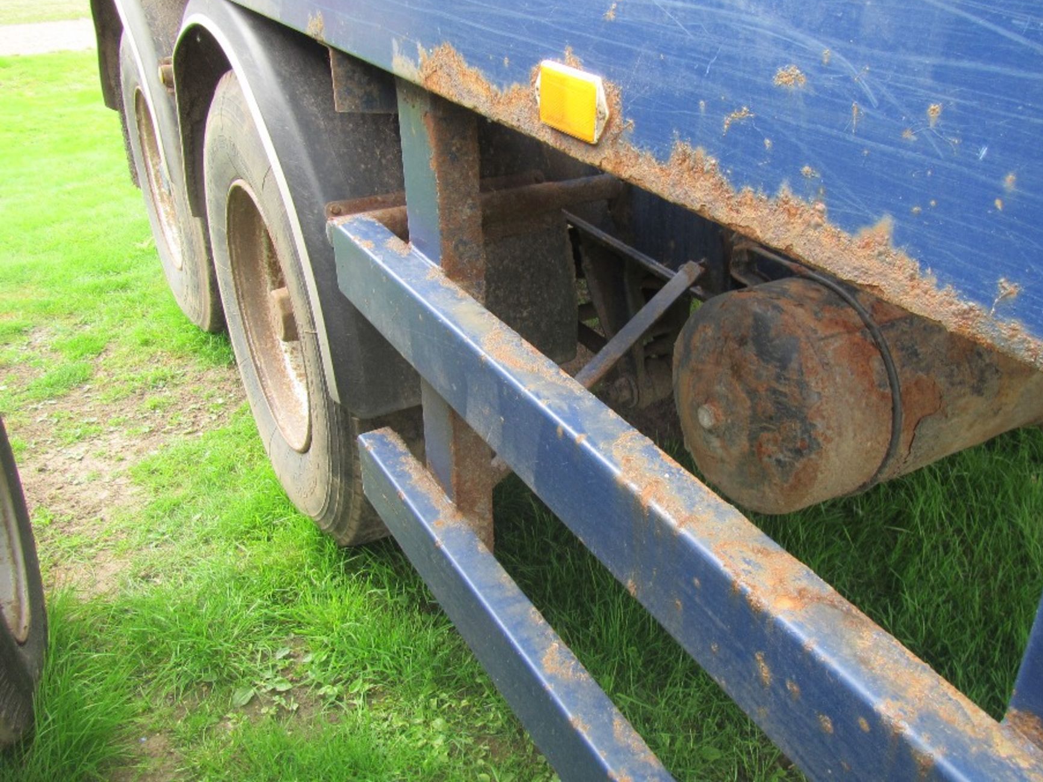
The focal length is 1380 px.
The real-world width of the vertical steel post at pixel (460, 262) is close to 0.4 feet.
The longest side of the vertical steel post at pixel (460, 262) is approximately 2.4 feet.
The picture puts the vertical steel post at pixel (460, 262) at a depth of 7.2 feet.
Between the rusty cylindrical tank at pixel (837, 392) and the mudguard at pixel (298, 171), the distance is 3.3 feet.
